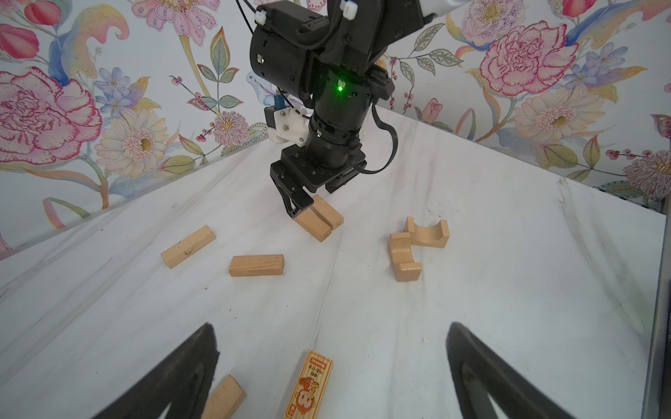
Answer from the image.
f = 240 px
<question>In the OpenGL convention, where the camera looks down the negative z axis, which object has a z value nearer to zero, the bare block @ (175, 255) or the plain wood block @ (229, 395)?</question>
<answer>The plain wood block</answer>
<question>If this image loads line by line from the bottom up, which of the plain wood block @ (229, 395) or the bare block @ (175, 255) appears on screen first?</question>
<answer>The plain wood block</answer>
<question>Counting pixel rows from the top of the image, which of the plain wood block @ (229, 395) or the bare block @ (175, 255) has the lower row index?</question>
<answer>The bare block</answer>
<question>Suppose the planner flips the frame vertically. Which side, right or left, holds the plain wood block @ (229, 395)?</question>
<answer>Left</answer>
